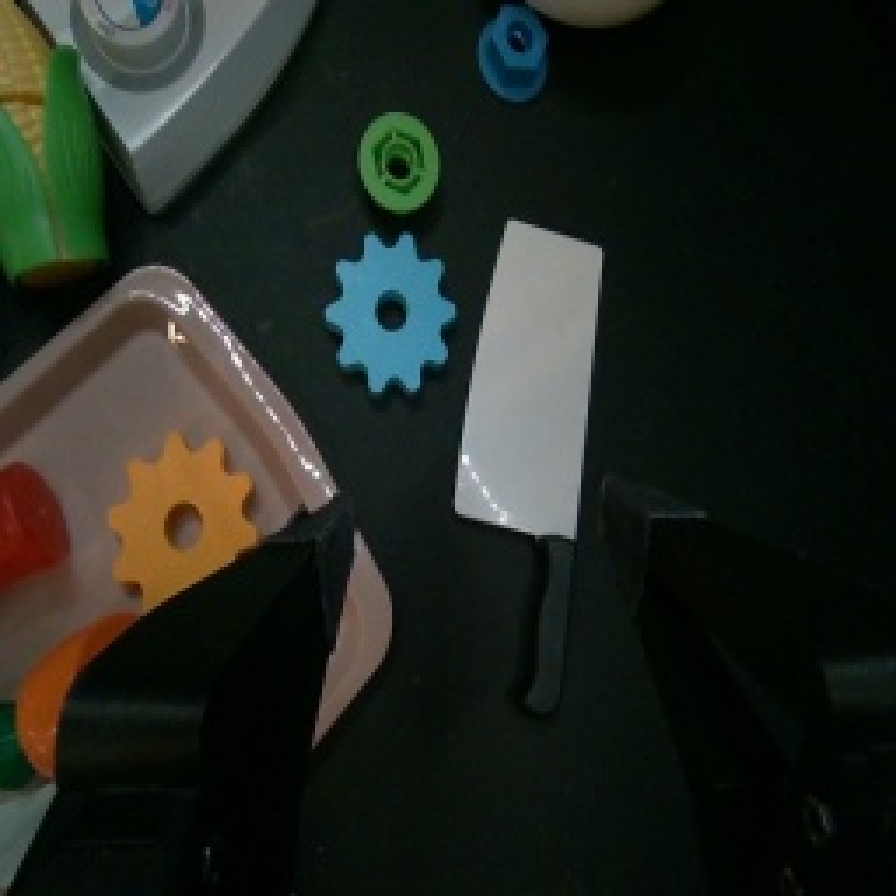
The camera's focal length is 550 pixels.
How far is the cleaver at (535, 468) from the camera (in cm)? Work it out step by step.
Actual size ≈ 5.5 cm
Opposite edges: (465, 461), (580, 473)
Size in pixels = √((580 - 465)² + (473 - 461)²) = 116 px
Depth = focal length × actual size / size in pixels = 550 × 5.5 / 116 = 26.1 cm
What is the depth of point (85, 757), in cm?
7.0
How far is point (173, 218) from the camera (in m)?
0.26
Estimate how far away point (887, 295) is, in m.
0.30
